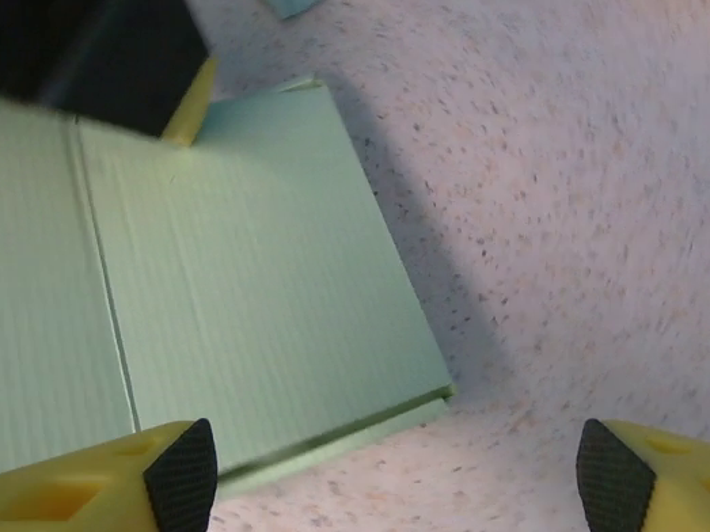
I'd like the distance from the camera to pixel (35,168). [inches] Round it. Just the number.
8

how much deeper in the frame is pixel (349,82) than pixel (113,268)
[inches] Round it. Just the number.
4

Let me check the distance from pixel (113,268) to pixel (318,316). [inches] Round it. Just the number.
3

